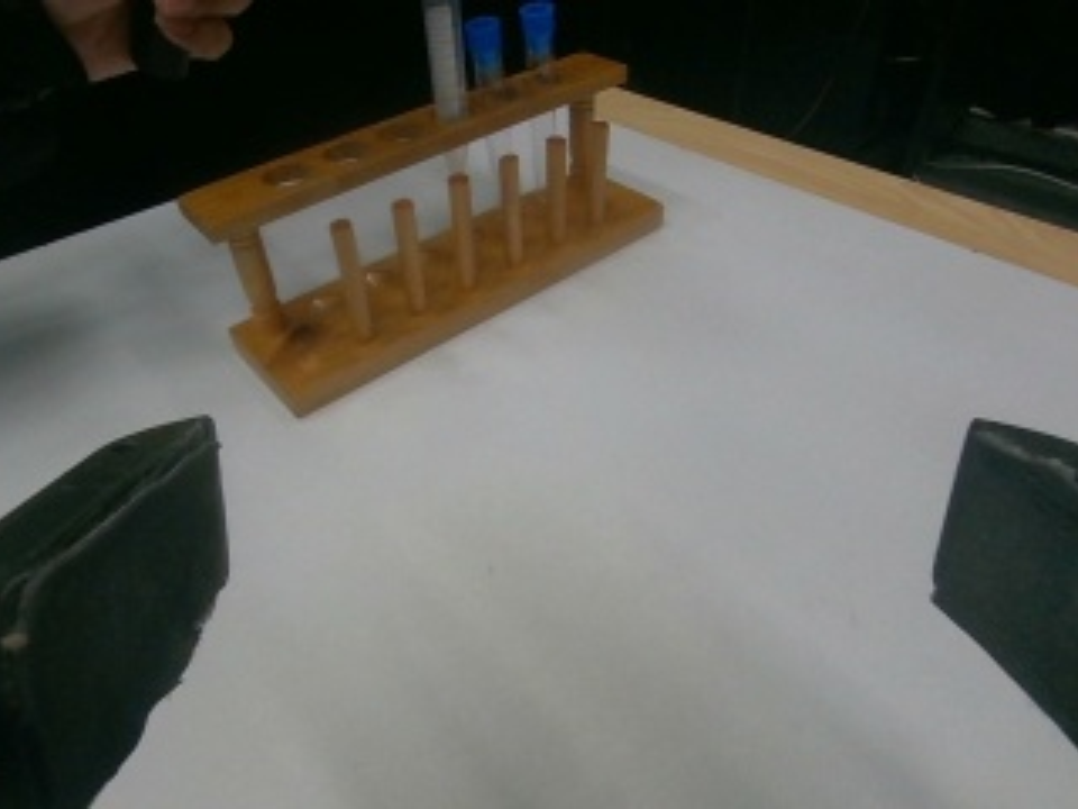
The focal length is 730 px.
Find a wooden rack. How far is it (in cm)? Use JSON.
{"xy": [325, 342], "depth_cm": 34.2}
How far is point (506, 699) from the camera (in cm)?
22.6
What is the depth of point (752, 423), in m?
0.306
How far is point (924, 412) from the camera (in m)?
0.304
